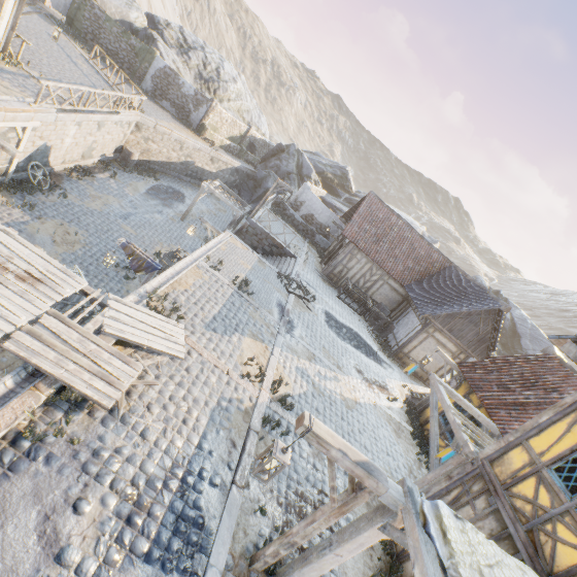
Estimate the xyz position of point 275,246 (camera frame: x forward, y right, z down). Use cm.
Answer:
(2130, -88, -276)

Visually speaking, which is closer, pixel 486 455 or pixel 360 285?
pixel 486 455

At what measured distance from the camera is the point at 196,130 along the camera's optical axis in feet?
95.6

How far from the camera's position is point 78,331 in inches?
247

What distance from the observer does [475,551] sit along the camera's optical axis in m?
4.64

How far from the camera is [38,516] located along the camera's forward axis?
14.0ft

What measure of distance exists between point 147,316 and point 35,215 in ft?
29.9

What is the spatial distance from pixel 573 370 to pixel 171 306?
14.7 metres

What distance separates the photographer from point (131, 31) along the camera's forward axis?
28761mm

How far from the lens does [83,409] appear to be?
5.60 metres

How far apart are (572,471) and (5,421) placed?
30.7ft

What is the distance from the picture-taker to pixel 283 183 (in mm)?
20016

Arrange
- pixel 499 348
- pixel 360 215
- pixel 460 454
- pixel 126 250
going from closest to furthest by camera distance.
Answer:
pixel 460 454
pixel 126 250
pixel 360 215
pixel 499 348

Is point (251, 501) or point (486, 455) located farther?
point (486, 455)

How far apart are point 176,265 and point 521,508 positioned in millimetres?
10367

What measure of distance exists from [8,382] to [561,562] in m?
9.21

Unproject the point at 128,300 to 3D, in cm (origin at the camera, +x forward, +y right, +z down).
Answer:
(812, -402, 28)

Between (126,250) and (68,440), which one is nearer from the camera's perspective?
(68,440)

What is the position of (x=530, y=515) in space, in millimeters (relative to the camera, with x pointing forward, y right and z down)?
(6299, 4393, 4129)

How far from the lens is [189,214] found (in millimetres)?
21725

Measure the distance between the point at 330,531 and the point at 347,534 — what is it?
2682 millimetres

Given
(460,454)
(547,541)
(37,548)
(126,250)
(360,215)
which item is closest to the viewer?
(37,548)

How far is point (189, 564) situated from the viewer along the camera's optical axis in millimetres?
5057
